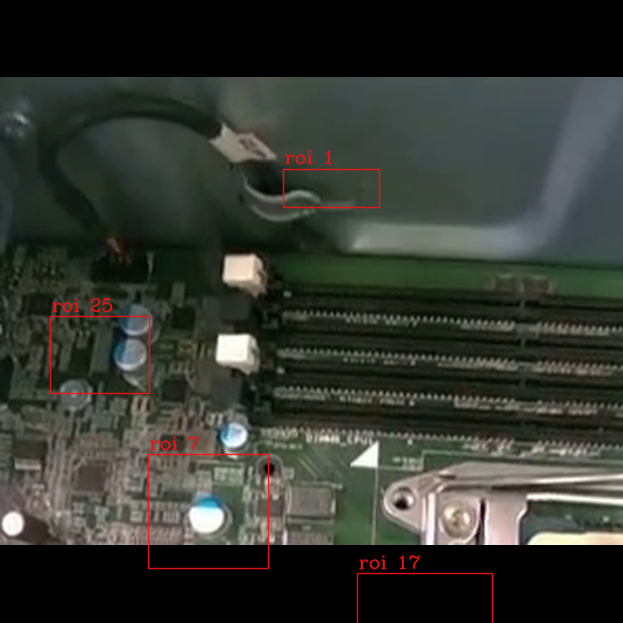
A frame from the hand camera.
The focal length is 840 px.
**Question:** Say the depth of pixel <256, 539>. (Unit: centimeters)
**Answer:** 19.0

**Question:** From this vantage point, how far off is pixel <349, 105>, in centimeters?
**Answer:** 16.8

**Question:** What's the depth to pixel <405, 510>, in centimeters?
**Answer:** 19.1

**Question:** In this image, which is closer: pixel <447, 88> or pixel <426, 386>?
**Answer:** pixel <447, 88>

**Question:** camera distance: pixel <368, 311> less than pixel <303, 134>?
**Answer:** No

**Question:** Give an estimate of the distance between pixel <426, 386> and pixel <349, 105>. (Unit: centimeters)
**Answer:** 7.0

